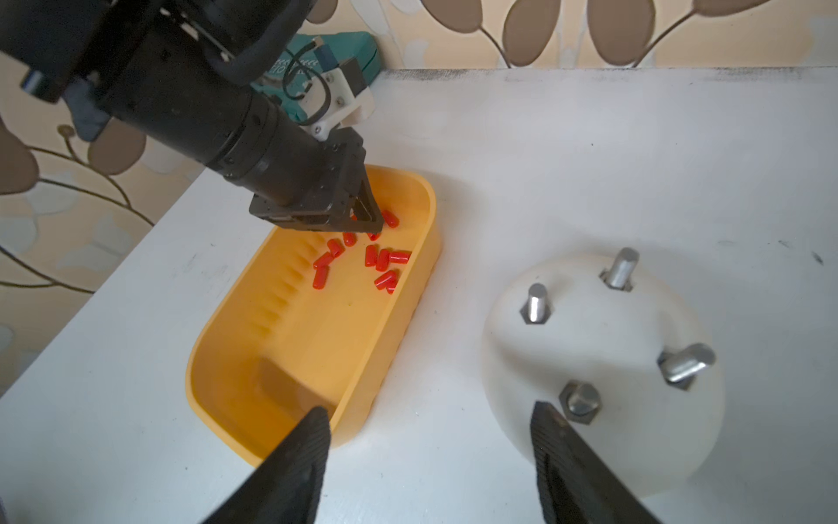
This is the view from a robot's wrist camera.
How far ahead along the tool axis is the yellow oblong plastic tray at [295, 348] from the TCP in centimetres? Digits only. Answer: 17.0
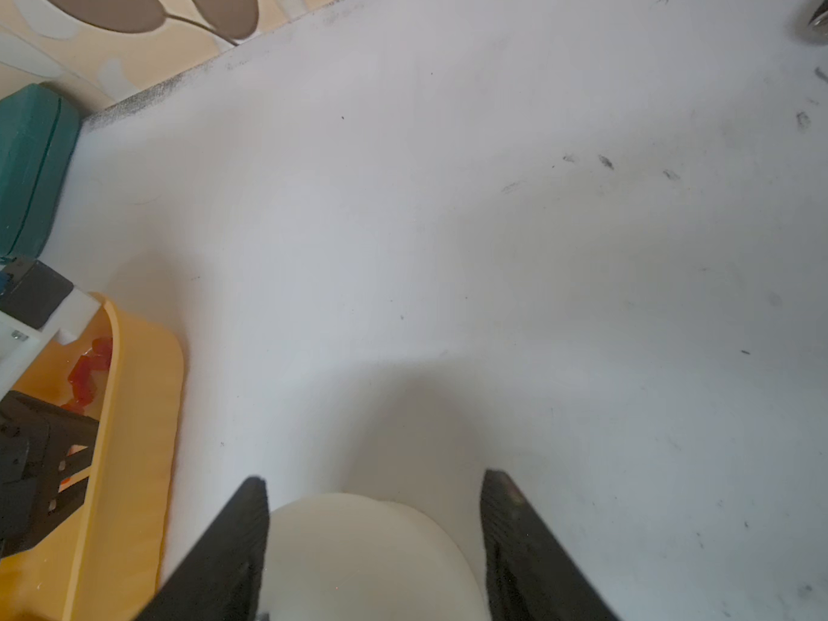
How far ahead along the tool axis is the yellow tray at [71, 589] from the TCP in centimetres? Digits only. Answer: 5.6
